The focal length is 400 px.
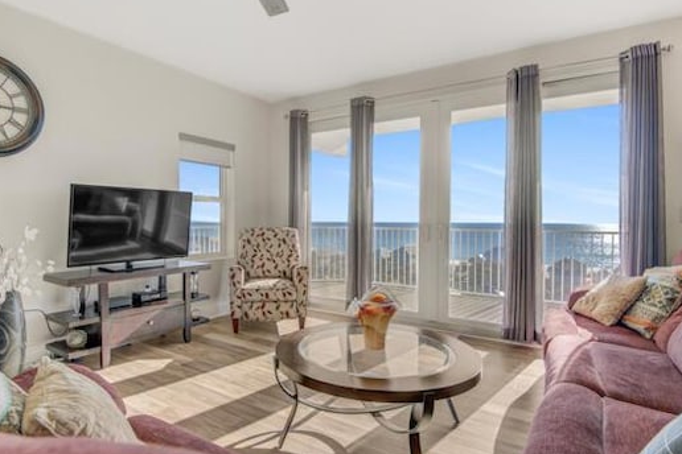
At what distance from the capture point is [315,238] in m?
5.45

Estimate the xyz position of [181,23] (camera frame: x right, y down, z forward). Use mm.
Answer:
(-1267, -1619, 3071)

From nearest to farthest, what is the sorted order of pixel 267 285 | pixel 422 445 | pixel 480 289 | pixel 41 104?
pixel 422 445 → pixel 41 104 → pixel 267 285 → pixel 480 289

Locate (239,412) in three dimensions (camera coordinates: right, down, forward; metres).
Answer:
(-0.60, 1.08, 2.31)

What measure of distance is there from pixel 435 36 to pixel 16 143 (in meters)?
3.36

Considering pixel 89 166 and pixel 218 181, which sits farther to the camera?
pixel 218 181

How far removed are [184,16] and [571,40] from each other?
319cm

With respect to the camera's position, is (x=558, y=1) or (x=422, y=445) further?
(x=558, y=1)

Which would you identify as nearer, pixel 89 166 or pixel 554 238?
pixel 89 166

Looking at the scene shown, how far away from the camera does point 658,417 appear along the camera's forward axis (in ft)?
4.52

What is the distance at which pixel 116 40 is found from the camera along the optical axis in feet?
10.9

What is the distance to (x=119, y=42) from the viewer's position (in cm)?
338

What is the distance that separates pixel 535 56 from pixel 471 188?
50.6 inches

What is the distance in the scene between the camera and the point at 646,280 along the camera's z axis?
101 inches

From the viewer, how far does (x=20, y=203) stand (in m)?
2.83

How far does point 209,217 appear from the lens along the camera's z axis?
15.1ft

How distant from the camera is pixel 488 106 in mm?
3940

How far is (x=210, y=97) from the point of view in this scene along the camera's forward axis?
4387 mm

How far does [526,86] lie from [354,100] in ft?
5.60

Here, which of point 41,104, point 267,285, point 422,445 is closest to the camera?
point 422,445

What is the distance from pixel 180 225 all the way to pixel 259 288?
3.21 ft

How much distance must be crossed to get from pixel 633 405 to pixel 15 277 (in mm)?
3106

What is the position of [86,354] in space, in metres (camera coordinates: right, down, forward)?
(-1.91, 0.96, 2.88)
